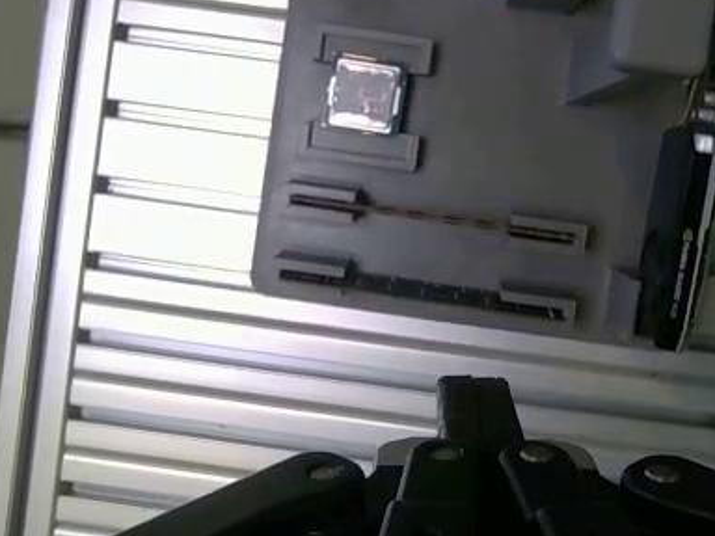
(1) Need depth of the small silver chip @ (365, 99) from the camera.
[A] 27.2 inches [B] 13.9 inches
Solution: B
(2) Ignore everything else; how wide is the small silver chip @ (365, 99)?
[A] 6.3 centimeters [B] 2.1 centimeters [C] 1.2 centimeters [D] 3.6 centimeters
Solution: D
